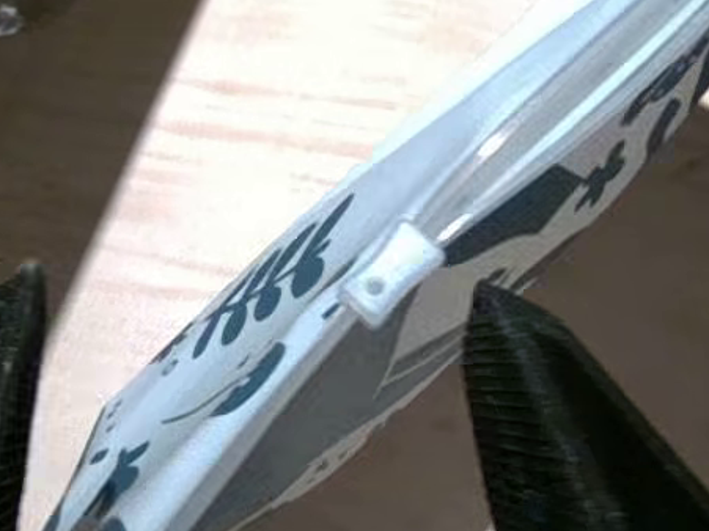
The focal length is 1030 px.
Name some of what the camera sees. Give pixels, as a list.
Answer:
- bag (266, 391)

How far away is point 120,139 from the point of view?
33.2cm

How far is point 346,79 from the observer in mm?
348

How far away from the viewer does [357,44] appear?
1.168 ft

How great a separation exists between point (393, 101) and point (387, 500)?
0.446 ft

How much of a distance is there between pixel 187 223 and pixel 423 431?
3.83 inches

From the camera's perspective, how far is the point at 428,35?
1.177ft

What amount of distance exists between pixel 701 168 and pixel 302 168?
0.391 feet

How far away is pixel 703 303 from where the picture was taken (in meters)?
0.308

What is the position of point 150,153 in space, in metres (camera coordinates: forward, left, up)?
(0.329, 0.067, 0.037)

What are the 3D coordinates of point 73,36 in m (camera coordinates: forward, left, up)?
(0.356, 0.100, 0.081)

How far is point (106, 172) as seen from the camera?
0.325 m

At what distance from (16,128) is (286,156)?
0.092 metres

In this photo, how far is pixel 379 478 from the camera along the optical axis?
0.897ft

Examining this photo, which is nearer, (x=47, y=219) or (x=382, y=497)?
(x=382, y=497)

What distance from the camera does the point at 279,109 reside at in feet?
1.116
